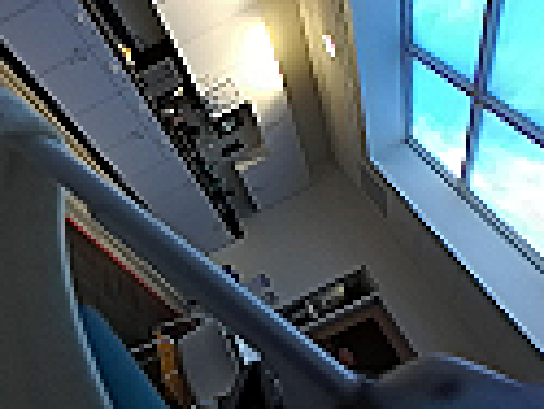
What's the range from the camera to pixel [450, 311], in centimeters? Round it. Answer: About 446 centimeters from the camera.
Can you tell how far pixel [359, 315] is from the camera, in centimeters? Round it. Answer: Looks like 468 centimeters.
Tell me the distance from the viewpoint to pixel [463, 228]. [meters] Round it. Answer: Roughly 4.14 meters.
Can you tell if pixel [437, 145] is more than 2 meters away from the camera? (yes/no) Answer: Yes
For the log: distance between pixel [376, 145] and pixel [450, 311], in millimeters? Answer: My estimate is 2020 millimeters.
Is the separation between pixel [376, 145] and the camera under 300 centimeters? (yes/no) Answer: No
